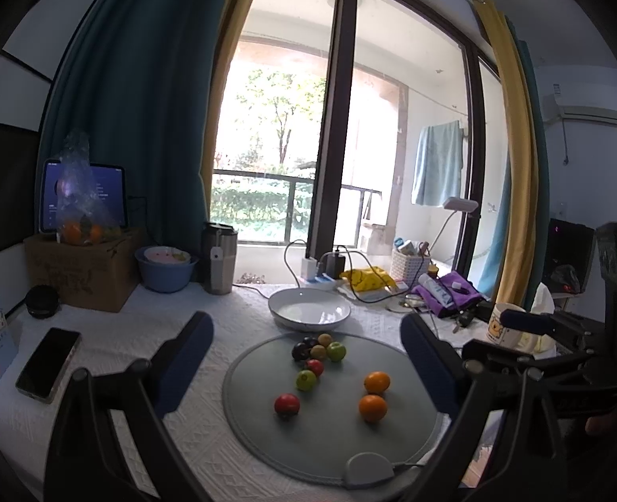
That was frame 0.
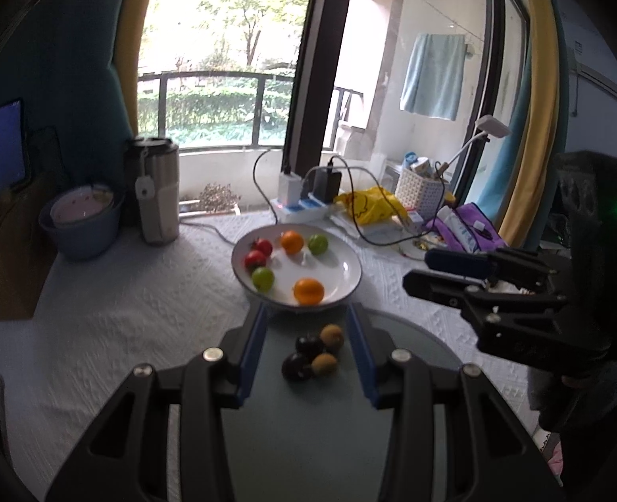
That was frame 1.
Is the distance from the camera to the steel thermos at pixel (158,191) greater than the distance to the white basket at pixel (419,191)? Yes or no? no
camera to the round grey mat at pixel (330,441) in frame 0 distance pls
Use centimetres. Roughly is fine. 21 cm
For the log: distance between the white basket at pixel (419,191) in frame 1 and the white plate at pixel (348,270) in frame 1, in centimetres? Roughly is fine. 28 cm
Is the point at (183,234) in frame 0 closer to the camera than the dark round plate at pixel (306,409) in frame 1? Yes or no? no
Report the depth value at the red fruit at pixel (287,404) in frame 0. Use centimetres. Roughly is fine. 24 cm
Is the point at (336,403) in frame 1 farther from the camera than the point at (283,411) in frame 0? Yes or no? no
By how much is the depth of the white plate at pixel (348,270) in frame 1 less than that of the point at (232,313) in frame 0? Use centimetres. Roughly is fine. 14 cm
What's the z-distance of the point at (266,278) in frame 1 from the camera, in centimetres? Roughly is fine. 29 cm
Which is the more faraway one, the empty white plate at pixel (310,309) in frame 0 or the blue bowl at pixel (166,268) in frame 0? the empty white plate
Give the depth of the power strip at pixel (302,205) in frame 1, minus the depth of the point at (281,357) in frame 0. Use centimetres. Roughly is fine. 11 cm
